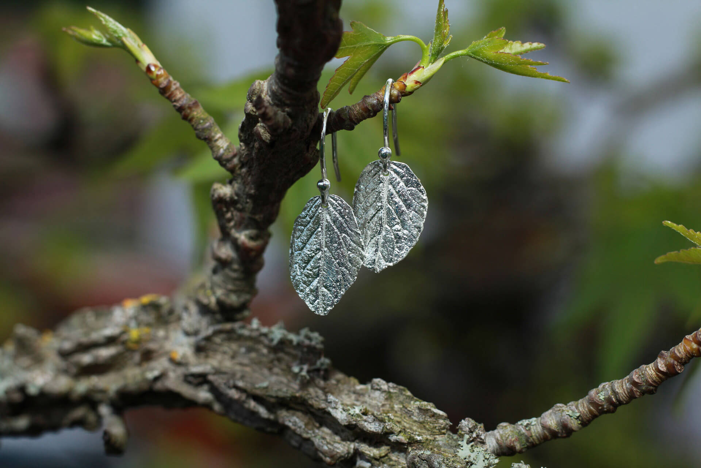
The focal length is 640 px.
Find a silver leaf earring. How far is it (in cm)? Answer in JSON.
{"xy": [324, 242], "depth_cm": 11.4}
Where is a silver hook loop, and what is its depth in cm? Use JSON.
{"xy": [322, 160], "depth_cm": 11.5}
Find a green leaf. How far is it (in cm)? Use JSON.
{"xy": [507, 55], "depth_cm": 10.3}
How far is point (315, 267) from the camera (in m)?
0.115
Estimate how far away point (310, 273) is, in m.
0.115
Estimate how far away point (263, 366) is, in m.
0.141
